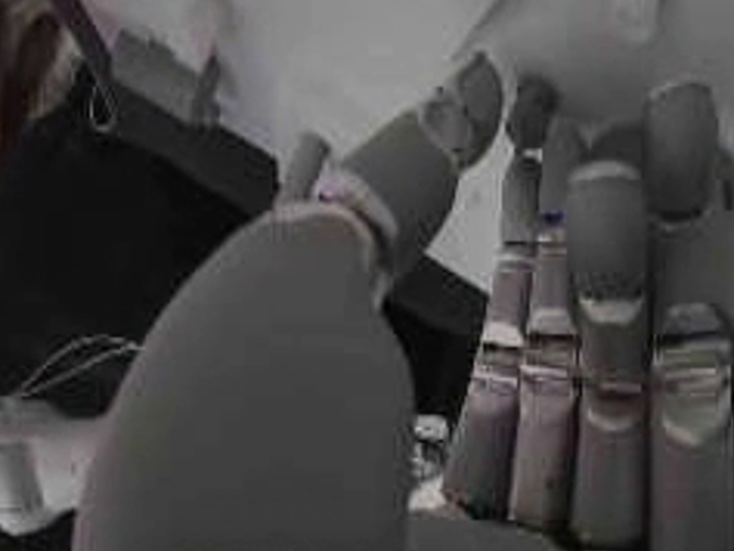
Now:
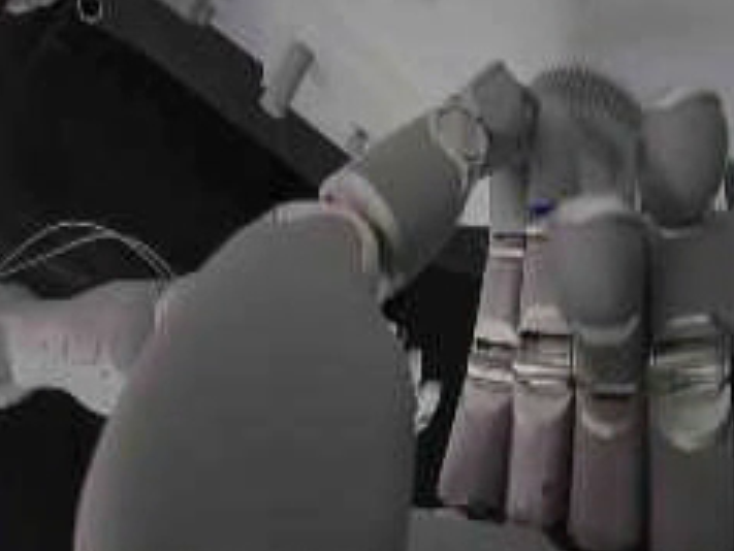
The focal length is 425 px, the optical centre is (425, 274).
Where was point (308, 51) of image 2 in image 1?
[323, 141]
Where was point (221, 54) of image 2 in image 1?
[234, 153]
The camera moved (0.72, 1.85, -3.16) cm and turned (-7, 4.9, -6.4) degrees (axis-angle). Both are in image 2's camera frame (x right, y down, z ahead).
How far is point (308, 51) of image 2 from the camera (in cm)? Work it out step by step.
Match in image 1: (323, 141)
Lens distortion: too large to triangulate
Depth by eye ≈ 22.4 cm
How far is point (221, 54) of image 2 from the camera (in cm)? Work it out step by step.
Match in image 1: (234, 153)
Lens distortion: too large to triangulate
Depth by eye ≈ 37.4 cm
